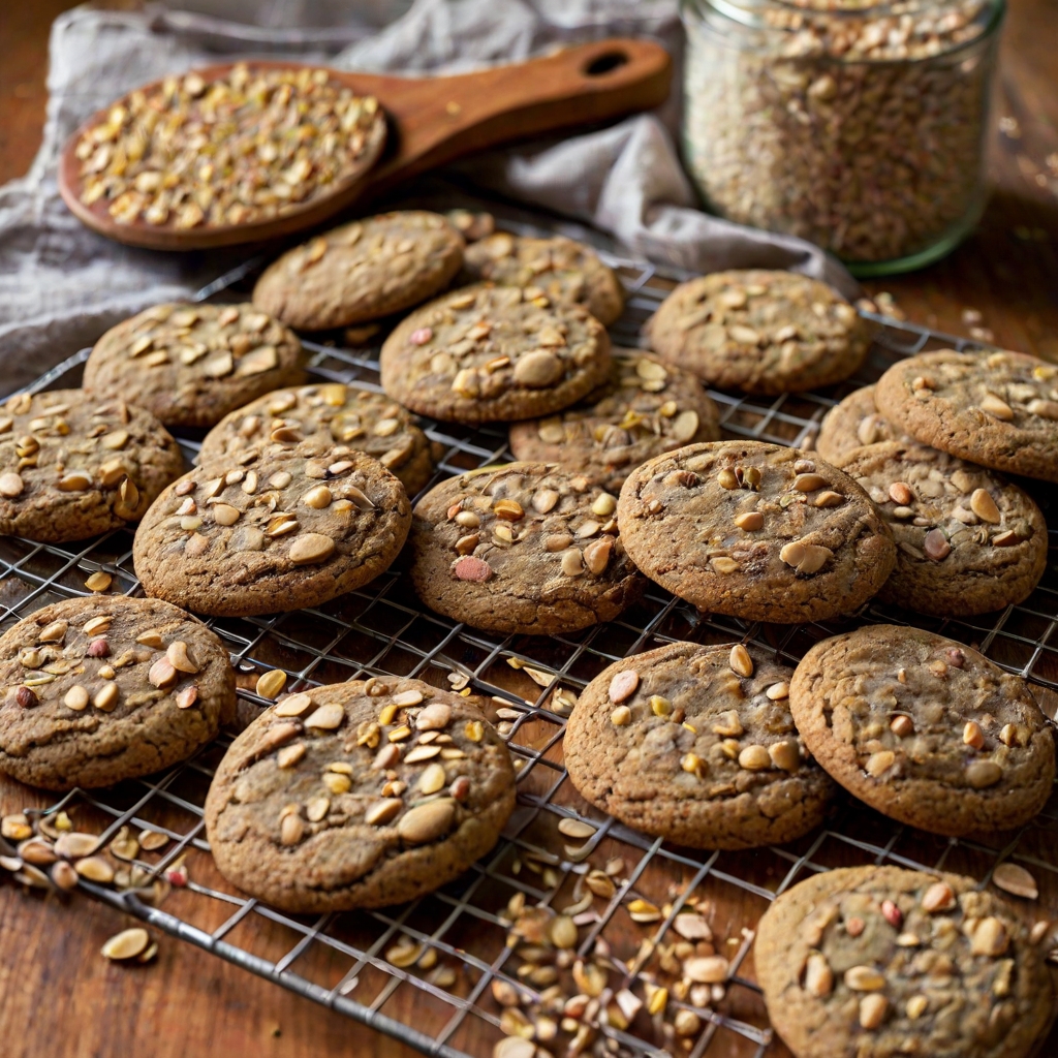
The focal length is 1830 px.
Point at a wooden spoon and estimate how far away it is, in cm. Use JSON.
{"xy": [414, 131], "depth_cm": 66.3}
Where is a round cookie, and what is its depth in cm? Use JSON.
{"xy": [358, 797], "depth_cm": 47.0}
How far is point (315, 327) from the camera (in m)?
0.60
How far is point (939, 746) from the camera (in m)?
0.47
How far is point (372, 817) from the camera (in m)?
0.46
